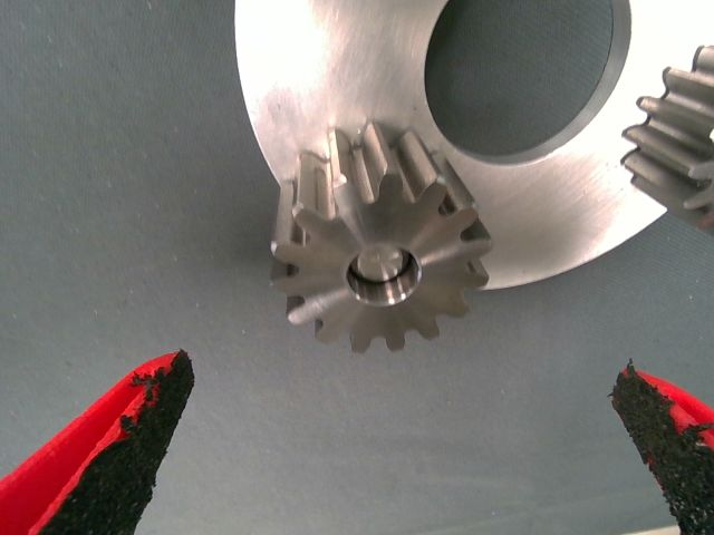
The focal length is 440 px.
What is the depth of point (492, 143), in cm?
12.2
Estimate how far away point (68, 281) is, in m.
0.137
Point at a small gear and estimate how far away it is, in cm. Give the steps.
Location: (380, 239)
Edge pixels: (272, 241), (487, 233)
Apparent size = sqrt((487 - 272)^2 + (241 - 233)^2) = 215 px
Real size ≈ 4.6 cm
Depth = focal length * real size / apparent size = 440 * 4.6 / 215 = 9.4 cm
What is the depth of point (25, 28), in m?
0.097
